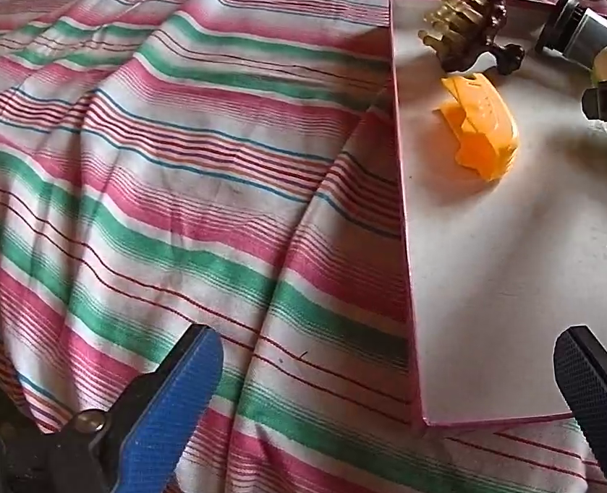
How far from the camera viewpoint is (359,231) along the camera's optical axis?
208 millimetres

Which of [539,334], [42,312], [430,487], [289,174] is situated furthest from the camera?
[289,174]

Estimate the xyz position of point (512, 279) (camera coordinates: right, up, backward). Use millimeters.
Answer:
(93, -16, -185)

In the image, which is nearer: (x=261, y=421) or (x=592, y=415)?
(x=592, y=415)

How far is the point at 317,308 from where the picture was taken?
0.614ft

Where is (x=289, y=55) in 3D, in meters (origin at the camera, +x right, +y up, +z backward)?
(-0.014, 0.136, -0.299)

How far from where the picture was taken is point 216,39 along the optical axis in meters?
0.321

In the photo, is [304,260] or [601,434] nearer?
[601,434]

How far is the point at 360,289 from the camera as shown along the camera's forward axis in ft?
0.631

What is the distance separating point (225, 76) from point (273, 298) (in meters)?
0.178

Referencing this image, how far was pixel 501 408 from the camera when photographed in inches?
6.11

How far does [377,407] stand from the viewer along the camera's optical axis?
0.164m

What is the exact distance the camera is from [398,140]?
195mm

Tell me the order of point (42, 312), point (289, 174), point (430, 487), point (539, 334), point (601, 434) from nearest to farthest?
point (601, 434) → point (430, 487) → point (539, 334) → point (42, 312) → point (289, 174)

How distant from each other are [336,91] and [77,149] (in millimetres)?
174

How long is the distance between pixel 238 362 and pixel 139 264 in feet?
0.241

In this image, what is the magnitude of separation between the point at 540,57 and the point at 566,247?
173 millimetres

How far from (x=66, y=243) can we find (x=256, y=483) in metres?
0.152

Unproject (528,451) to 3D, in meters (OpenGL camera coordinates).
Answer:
(0.084, -0.084, -0.146)

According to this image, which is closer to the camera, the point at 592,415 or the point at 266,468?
the point at 592,415

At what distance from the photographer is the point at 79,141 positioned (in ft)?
0.853

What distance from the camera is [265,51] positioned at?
30.4 cm
